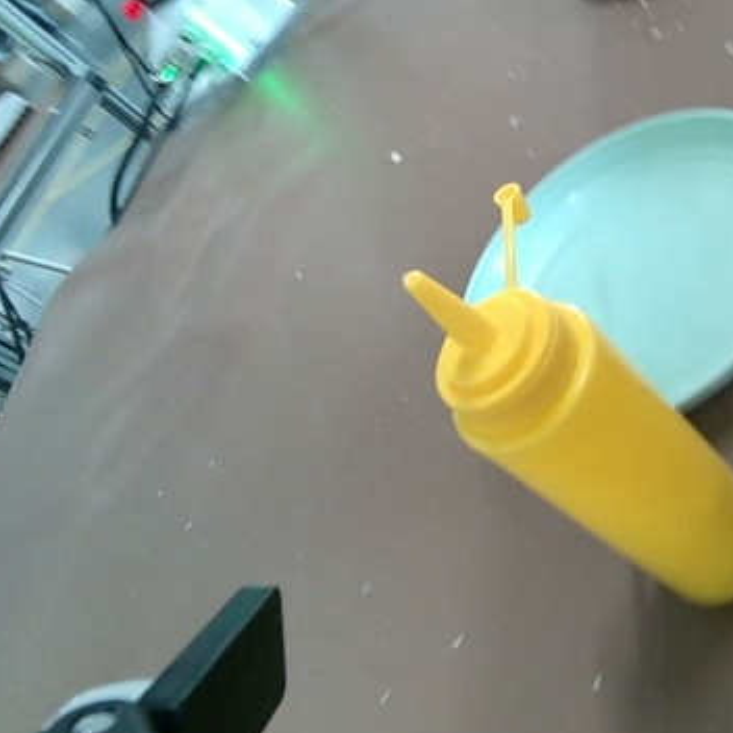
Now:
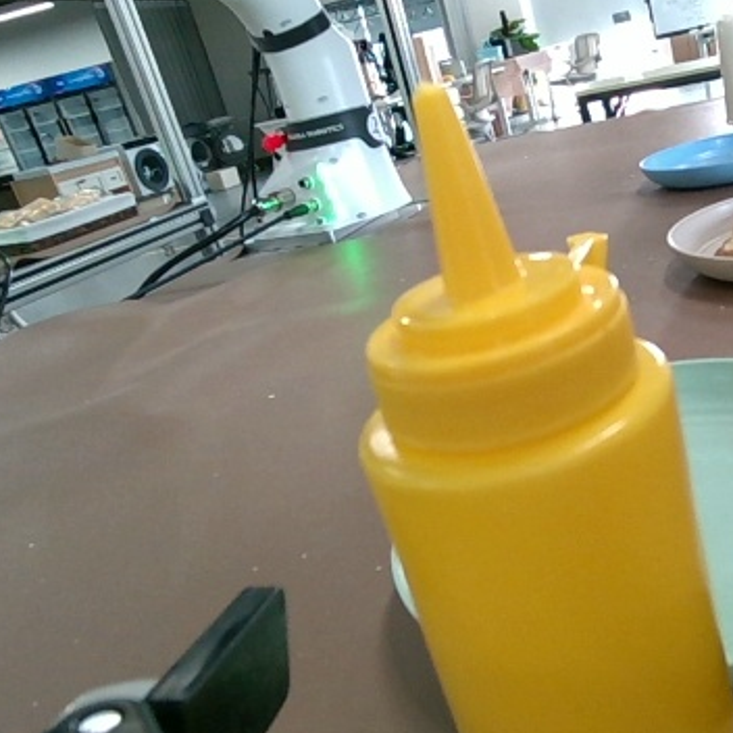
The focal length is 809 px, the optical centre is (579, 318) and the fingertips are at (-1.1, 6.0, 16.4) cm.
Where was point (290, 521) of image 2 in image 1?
[380, 375]
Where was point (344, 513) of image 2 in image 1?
[413, 352]
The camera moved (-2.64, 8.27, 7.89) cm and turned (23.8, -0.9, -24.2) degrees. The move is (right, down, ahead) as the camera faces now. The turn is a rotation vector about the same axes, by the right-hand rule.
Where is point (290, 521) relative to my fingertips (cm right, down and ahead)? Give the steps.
Same point in image 1: (380, 375)
Lens distortion: small
With the camera's turn undone = (380, 375) rotated by (-23.8, 0.9, 24.2) degrees = (293, 633)
Shift in y = 633 - 521 = 112 px
Pixels from centre = 633 - 318 = 315 px
Depth = (focal length · move down - pixels from centre · move ahead) / shift = (809 · 8.27 - 315 · 7.89) / 112 = (6690.43 - 2485.35) / 112 = 4205.08 / 112 = 37.5 cm
Right of the camera = (x - centre x) · depth / focal length = (290 - 579) · 37.5 / 809 = -13.4 cm
Down from the camera = (y - centre y) · depth / focal length = (521 - 318) · 37.5 / 809 = 9.4 cm
From the fingertips = (right, down, depth) - fingertips = (-13.4, 9.4, 37.5) - (-1.1, 6.0, 16.4) = (-12.3, 3.4, 21.1) cm
Is that point where the fingertips would close? no
